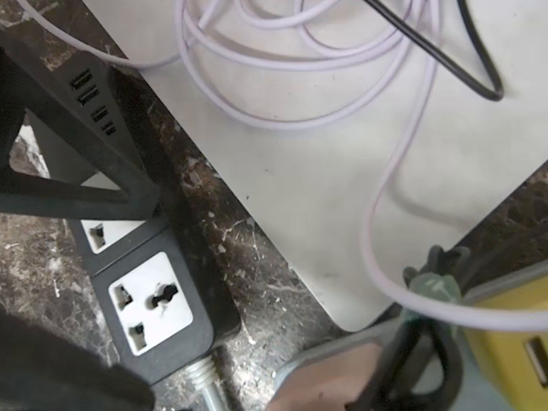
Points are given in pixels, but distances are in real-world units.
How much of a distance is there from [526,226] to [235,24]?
16.9 centimetres

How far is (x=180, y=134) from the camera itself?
0.22 m

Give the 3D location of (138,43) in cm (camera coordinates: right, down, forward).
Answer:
(-7.5, -8.4, 21.9)

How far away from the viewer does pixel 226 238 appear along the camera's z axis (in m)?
0.21

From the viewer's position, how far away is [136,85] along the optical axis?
0.763ft

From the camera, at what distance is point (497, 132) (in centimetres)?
16.6

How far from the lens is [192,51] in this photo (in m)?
0.21

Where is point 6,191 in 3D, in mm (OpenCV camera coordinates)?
(-108, -5, 160)

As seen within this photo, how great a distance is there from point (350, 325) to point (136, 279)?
10.1 centimetres

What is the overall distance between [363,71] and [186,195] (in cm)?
11.0

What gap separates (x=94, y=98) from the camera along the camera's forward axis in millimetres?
201

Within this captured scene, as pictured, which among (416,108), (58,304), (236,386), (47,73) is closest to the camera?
(47,73)

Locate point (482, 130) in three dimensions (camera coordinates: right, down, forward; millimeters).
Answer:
(92, -31, 168)

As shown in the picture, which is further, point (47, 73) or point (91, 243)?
point (91, 243)

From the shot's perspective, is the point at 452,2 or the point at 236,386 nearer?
the point at 452,2

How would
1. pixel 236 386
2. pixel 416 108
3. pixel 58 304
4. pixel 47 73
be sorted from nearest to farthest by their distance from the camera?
pixel 47 73 < pixel 416 108 < pixel 236 386 < pixel 58 304

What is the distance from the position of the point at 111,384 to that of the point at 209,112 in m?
0.14

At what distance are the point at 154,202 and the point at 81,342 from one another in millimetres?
103

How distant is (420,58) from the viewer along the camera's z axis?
17.7 cm

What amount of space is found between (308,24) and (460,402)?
17.0cm

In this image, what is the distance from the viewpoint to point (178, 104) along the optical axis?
20.8 cm

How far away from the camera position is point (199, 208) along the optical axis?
213 mm

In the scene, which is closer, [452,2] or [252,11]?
[452,2]
